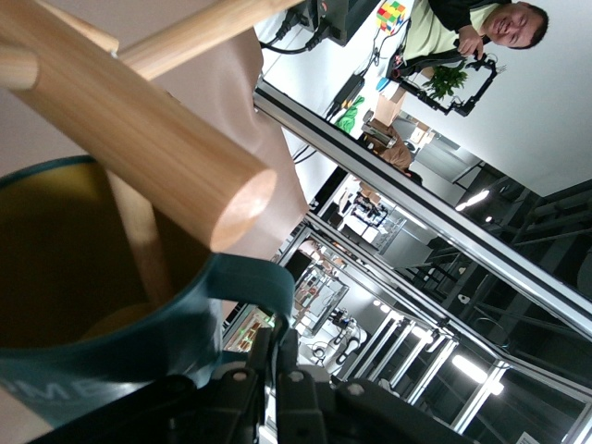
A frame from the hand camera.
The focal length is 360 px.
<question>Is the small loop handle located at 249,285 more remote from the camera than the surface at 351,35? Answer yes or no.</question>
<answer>no</answer>
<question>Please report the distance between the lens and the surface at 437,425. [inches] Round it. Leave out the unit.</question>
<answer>4</answer>
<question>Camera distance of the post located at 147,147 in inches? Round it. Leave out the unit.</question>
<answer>3</answer>
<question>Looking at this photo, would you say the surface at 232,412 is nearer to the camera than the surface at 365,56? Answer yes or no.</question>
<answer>yes</answer>
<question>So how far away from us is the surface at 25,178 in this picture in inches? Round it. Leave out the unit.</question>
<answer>5</answer>
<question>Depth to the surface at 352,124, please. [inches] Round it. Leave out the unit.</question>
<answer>57</answer>
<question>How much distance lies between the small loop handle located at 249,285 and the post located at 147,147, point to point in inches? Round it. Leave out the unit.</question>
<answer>2</answer>
